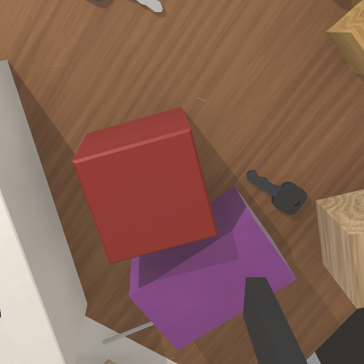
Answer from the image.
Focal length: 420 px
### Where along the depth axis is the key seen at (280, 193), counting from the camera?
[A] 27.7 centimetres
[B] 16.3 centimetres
[A]

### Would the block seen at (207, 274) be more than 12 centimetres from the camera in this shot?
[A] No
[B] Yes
[B]

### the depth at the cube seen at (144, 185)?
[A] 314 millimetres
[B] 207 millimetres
[B]

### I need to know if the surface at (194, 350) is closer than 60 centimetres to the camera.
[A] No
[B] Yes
[B]

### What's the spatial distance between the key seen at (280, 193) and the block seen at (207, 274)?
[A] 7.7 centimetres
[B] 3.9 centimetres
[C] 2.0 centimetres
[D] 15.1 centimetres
[A]

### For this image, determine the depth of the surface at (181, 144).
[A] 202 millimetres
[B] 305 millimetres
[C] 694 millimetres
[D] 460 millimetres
[A]

